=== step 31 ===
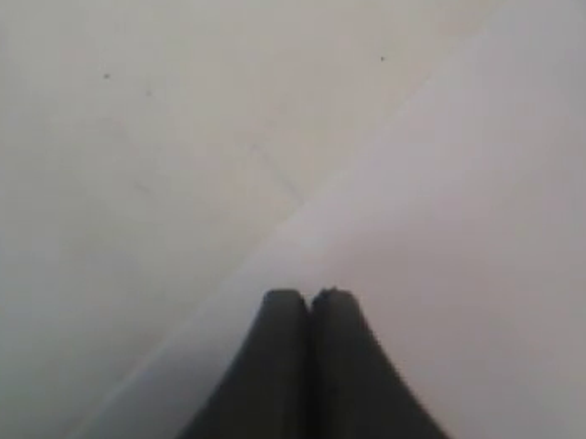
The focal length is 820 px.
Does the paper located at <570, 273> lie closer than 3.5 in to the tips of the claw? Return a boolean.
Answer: true
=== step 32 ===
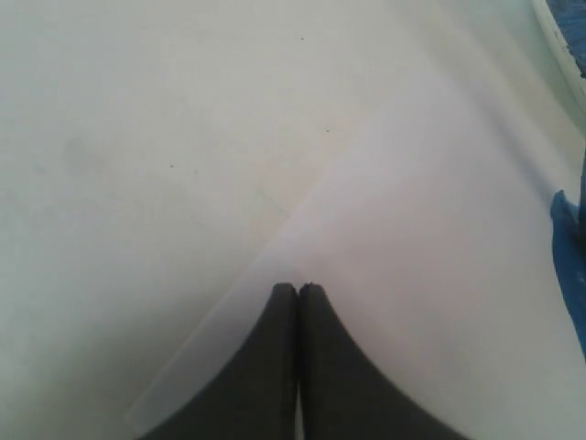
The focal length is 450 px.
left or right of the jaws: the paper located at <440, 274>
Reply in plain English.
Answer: To center on the paper located at <440, 274>, the arm must translate right.
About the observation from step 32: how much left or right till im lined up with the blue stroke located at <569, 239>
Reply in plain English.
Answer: The lateral move that lines the hand up with the blue stroke located at <569, 239> is 4.3 in right.
